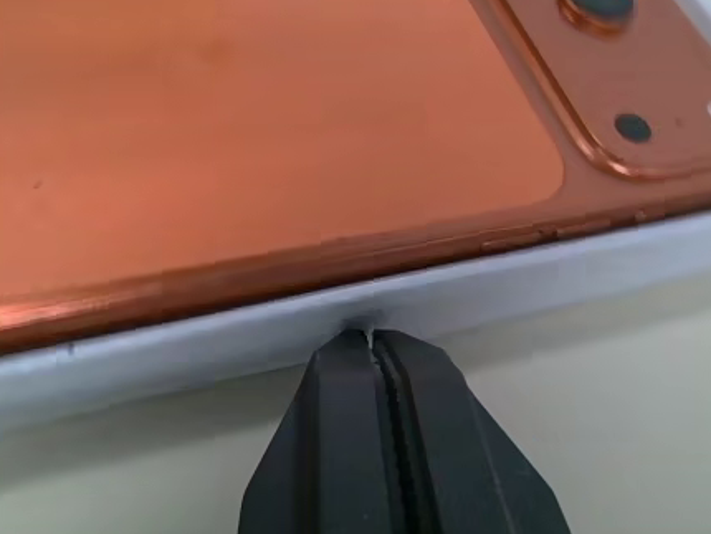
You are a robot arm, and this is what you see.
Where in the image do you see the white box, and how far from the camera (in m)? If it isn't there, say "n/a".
<288, 326>, 0.09 meters
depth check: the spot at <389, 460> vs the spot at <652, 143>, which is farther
the spot at <652, 143>
